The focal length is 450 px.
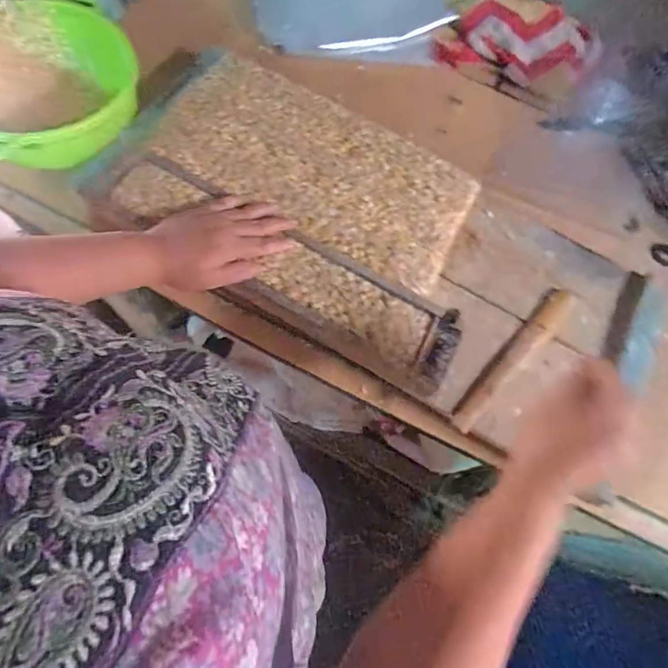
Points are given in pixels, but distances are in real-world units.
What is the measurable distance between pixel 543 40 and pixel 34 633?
0.902 m

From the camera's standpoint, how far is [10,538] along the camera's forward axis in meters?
0.171

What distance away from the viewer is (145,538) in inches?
7.52

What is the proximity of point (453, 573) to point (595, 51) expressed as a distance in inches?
31.13

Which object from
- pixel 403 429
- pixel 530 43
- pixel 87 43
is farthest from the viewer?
pixel 403 429

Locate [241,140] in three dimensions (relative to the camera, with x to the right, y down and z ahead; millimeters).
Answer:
(-110, -232, 519)

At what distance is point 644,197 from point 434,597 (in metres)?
0.631

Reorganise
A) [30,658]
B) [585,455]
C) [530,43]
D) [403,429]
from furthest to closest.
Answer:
[403,429] → [530,43] → [585,455] → [30,658]

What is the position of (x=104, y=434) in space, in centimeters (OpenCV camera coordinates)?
(-10.0, 4.2, 20.5)

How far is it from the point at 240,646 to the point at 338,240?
1.269ft

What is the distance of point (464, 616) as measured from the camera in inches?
12.30

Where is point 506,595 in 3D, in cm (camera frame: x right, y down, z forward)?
(11.1, 16.5, 31.2)

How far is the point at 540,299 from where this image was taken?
0.544 meters

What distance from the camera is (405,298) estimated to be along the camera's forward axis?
485mm

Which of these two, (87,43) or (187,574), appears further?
(87,43)

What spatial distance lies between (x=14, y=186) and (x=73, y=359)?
44.7 centimetres

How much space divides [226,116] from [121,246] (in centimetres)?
22.5

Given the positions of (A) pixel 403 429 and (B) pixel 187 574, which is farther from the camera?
(A) pixel 403 429

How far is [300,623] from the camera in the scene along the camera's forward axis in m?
0.420

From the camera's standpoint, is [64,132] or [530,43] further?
[530,43]

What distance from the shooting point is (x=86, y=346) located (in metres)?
0.238

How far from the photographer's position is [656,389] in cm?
56.5

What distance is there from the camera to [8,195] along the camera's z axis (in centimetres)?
55.2
